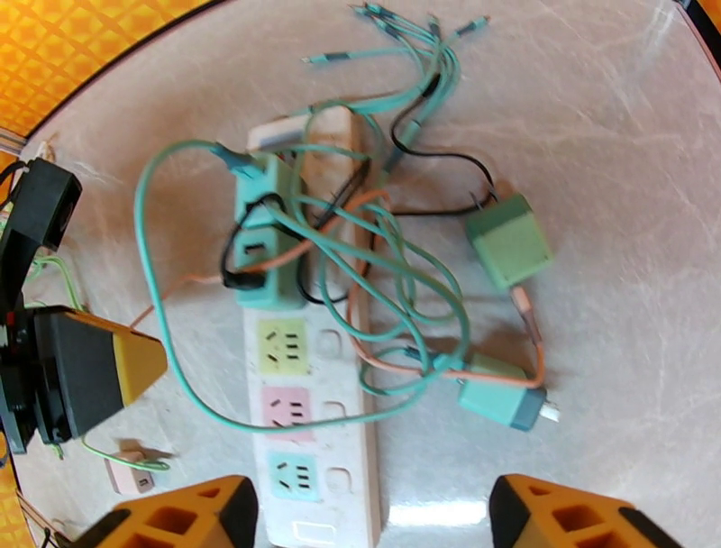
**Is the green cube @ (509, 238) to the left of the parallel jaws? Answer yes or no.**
no

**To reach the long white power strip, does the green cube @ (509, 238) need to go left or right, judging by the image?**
left

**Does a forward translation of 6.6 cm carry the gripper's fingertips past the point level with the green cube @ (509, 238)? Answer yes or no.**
no

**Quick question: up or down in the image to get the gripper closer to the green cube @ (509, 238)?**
up

